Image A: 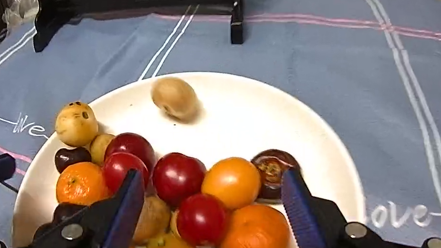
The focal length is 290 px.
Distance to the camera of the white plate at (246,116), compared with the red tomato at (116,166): farther.
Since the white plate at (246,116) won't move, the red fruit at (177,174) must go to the right in the image to meet it.
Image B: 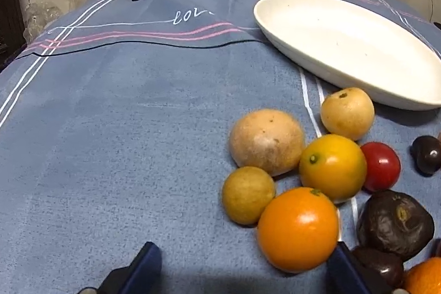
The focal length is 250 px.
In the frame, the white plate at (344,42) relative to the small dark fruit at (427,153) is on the left.
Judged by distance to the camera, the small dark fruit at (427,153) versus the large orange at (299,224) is farther.
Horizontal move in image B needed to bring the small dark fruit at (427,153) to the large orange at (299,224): left.
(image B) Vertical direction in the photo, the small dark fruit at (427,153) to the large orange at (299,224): down.
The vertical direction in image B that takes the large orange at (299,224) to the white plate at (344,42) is up.
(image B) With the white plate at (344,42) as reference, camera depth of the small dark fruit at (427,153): closer.
